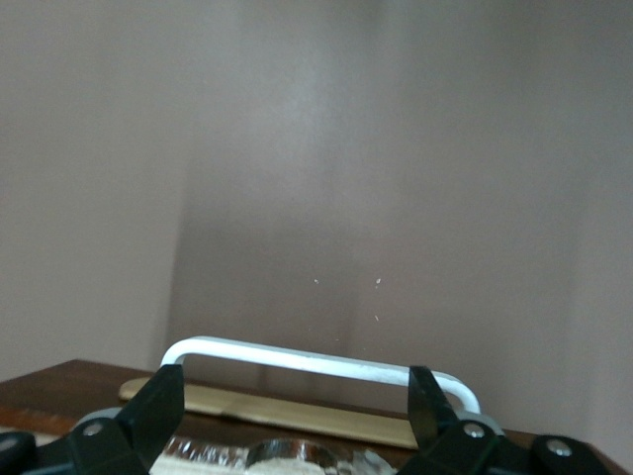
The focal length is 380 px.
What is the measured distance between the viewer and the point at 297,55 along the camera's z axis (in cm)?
34.6

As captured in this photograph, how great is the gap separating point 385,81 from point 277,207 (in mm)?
147

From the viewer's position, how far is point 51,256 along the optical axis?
36.9cm

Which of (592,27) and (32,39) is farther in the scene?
(32,39)

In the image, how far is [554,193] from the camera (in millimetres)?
325

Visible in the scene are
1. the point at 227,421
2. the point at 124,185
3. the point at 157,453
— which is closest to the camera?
the point at 157,453

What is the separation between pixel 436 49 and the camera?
0.334 meters

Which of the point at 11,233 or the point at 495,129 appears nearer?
the point at 495,129

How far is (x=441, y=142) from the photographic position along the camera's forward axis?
1.094ft

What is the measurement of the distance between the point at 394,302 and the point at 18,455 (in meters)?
0.280

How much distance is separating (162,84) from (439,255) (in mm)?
300

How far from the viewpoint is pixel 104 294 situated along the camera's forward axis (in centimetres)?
36.4

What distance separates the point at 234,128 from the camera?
35.1 centimetres

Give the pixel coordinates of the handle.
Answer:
(316, 358)

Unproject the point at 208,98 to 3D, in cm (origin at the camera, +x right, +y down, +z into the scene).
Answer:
(-10.3, -13.3, 35.4)

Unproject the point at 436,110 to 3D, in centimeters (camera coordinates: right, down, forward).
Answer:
(10.2, -11.5, 33.4)

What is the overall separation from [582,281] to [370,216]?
18.7 cm

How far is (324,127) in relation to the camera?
343mm
